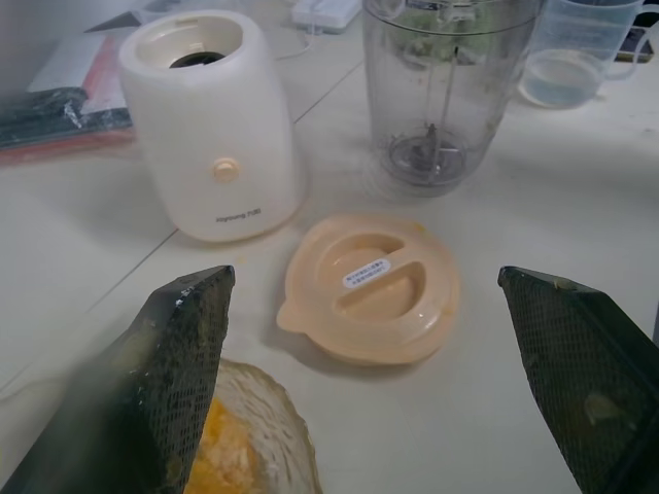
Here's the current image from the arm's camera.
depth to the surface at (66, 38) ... 52.1cm
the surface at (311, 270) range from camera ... 30.0cm
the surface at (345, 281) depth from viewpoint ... 28.7cm
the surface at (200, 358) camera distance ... 7.5cm
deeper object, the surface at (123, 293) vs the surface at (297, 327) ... the surface at (123, 293)
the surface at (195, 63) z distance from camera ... 30.1cm
